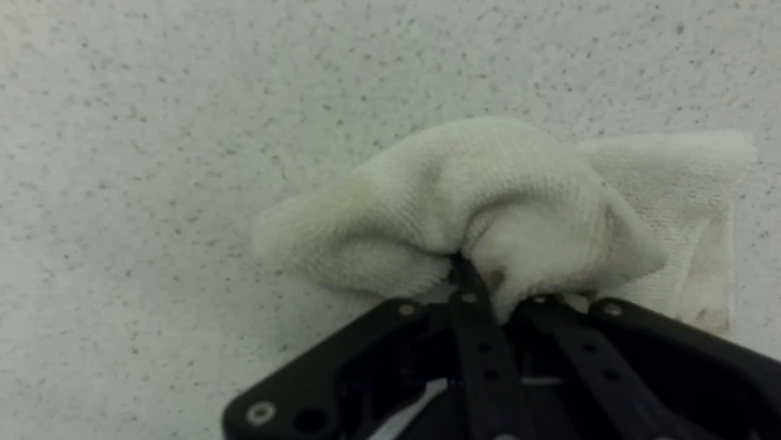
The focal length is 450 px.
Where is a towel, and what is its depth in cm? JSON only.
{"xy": [595, 216], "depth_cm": 13.9}
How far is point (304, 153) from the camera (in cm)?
15.2
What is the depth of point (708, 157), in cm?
15.4
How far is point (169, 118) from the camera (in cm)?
14.2
